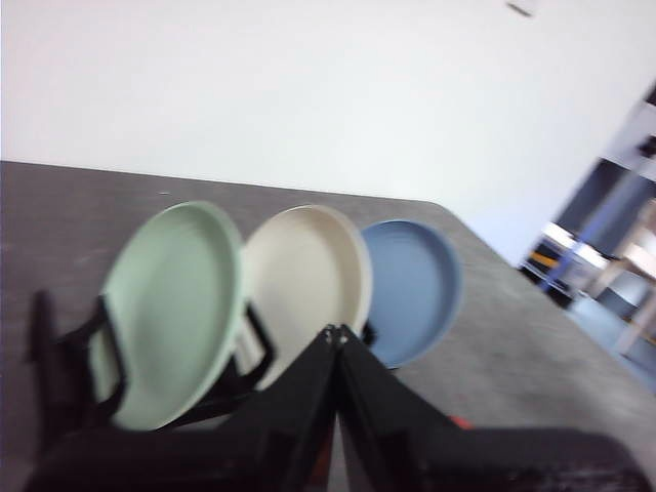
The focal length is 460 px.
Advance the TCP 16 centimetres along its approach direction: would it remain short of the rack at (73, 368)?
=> yes
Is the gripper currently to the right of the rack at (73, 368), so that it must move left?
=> yes
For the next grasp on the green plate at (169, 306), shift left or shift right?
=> left
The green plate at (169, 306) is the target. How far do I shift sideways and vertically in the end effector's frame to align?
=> 6.1 inches to the left, 5.3 inches down
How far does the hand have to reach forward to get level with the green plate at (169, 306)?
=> 10.8 inches
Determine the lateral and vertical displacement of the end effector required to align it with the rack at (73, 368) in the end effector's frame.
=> 9.3 inches to the left, 7.0 inches down
